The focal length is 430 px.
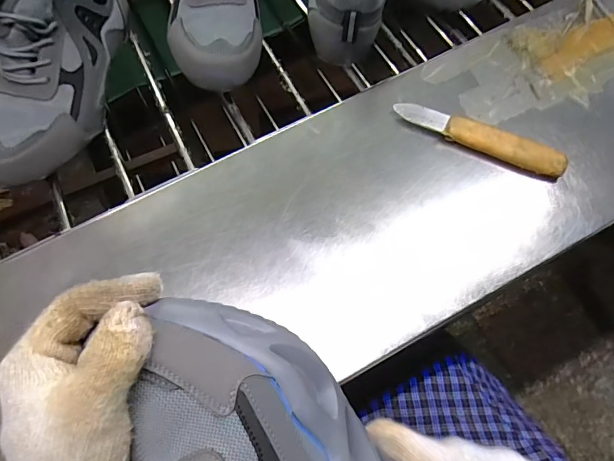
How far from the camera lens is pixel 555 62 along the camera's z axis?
0.444 meters

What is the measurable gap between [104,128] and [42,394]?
1.107 ft

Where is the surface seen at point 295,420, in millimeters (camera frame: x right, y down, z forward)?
(-6, 108, 243)

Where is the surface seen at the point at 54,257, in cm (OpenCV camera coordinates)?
(-23.1, 2.5, 39.2)

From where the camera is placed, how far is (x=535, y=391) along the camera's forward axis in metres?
0.984

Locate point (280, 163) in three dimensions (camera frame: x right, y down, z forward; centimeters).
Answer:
(-2.6, -6.5, 41.7)

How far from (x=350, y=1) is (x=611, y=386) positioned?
104.3cm

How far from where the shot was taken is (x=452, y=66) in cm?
45.0

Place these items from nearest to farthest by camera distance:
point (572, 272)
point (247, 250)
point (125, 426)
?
point (125, 426) → point (247, 250) → point (572, 272)

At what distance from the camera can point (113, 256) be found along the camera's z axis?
0.386 m

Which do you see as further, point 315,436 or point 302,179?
point 302,179

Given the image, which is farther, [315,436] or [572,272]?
[572,272]

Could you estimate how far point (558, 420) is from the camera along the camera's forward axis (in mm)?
961

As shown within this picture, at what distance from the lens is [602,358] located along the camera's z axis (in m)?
1.003

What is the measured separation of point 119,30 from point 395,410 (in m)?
0.523

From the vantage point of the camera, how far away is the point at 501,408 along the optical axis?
46.3cm

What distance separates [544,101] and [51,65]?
495mm

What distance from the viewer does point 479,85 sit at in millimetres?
440

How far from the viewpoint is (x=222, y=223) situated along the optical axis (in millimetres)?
394

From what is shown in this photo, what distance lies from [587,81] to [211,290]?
1.393 feet

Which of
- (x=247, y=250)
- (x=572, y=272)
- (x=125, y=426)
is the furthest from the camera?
(x=572, y=272)

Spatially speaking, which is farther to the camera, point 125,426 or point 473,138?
point 473,138

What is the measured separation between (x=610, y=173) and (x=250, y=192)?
1.113ft
